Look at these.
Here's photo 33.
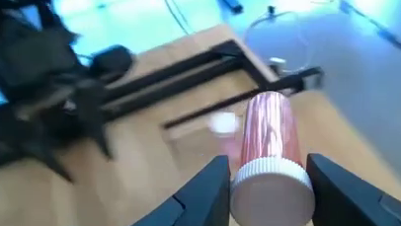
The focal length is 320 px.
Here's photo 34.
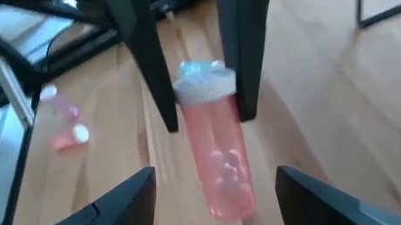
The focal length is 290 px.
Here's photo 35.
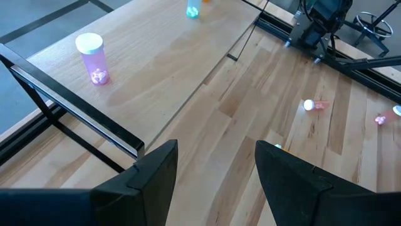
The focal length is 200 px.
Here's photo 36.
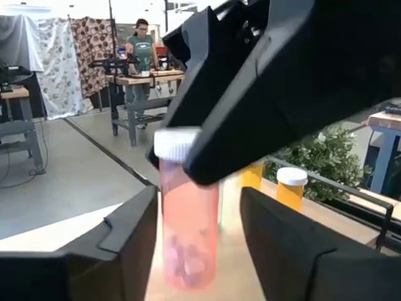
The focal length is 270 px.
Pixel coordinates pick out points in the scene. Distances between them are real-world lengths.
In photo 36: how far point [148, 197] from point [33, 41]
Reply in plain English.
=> 496 cm or so.
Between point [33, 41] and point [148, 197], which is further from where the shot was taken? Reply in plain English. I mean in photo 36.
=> Point [33, 41] is farther.
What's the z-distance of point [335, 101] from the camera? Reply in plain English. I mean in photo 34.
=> 30 cm or so.
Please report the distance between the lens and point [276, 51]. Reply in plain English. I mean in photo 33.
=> The depth is 196 cm.
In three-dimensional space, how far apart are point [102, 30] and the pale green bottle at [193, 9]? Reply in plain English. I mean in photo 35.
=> It's about 16 cm.
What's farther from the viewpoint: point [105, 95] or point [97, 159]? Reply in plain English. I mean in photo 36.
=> It's point [105, 95].
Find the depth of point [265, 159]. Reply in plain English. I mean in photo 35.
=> 9 cm.
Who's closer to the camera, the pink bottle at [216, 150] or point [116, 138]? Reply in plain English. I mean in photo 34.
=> I'd say the pink bottle at [216, 150].
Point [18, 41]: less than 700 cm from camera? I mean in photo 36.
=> Yes
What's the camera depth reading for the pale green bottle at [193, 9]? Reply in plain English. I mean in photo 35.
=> It's 36 cm away.
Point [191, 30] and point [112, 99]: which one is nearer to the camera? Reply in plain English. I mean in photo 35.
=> Point [112, 99], it seems.
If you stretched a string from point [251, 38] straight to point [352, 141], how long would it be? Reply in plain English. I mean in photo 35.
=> Around 41 cm, point to point.
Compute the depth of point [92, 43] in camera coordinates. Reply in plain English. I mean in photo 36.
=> Roughly 447 cm.
